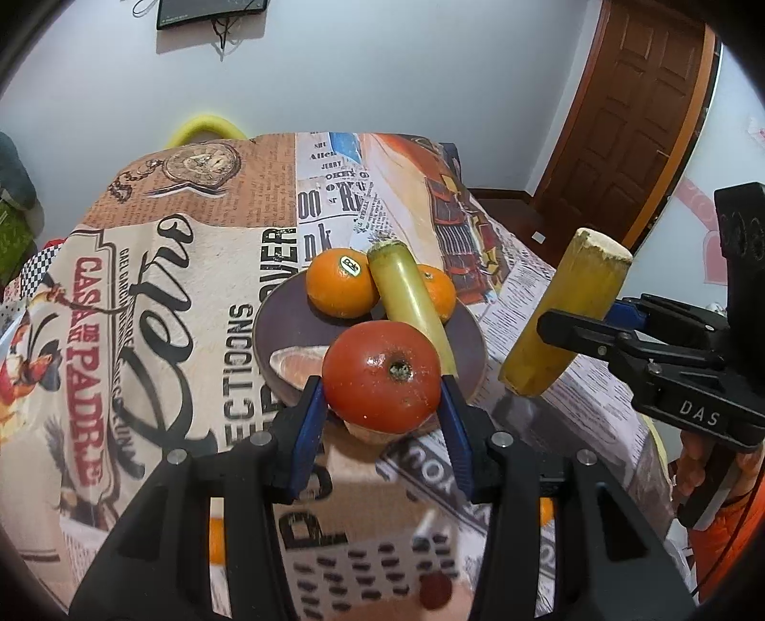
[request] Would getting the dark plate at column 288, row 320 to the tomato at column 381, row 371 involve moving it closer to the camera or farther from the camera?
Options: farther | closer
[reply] closer
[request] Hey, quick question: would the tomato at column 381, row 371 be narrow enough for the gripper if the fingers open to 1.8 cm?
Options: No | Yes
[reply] No
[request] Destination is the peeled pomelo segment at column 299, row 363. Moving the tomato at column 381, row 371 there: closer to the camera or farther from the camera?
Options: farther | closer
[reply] farther
